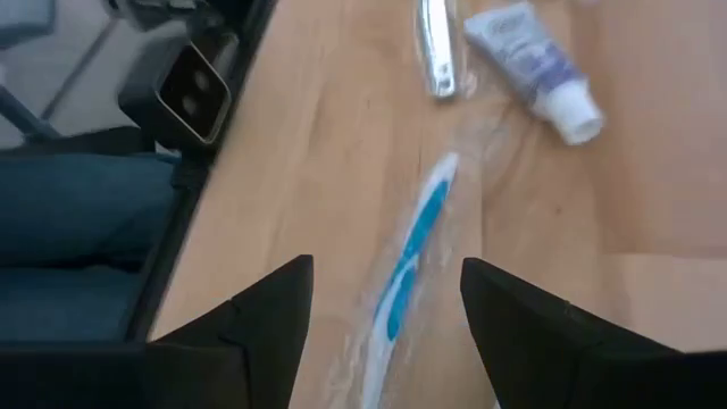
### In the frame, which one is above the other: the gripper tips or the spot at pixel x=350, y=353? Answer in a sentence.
In the frame, the gripper tips are above the spot at pixel x=350, y=353.

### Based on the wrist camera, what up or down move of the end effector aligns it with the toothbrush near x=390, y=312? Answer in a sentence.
In the gripper frame, the vertical correction needed to align with the toothbrush near x=390, y=312 is 37 millimetres down.

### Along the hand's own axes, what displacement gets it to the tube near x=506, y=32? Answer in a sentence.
The arm brings its fingertips to the tube near x=506, y=32 by translating the gripper 65 millimetres right, 74 millimetres up and 116 millimetres forward.

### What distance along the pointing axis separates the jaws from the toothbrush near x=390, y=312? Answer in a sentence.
The toothbrush near x=390, y=312 lies ahead of the gripper tips, along the gripper axis, by 30 millimetres.

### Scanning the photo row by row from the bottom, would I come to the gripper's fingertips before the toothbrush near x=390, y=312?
No.

